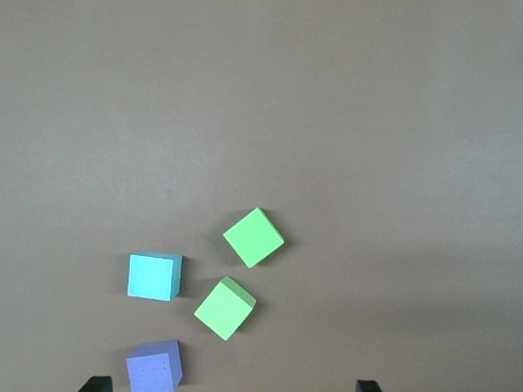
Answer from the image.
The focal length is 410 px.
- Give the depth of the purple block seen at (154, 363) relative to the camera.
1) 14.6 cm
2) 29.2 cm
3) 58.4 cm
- 3)
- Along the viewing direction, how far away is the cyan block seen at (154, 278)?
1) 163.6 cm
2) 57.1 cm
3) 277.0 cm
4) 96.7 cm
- 2)
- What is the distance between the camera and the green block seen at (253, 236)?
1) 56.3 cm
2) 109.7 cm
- 1)
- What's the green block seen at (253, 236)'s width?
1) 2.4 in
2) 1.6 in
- 1)
